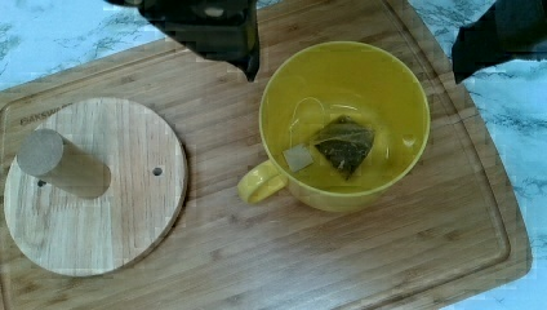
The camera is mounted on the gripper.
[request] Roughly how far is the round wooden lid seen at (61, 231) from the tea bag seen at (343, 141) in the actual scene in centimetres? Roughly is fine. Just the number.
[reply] 23
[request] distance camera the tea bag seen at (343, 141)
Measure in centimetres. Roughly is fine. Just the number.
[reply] 32
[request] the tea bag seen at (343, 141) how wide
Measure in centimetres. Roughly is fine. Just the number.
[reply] 4
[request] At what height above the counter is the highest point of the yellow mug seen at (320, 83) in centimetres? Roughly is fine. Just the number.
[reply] 10
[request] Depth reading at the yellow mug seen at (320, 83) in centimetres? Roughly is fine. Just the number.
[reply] 31
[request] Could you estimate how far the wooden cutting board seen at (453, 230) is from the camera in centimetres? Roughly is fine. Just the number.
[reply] 31
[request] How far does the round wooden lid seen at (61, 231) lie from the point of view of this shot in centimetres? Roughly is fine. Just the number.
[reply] 30
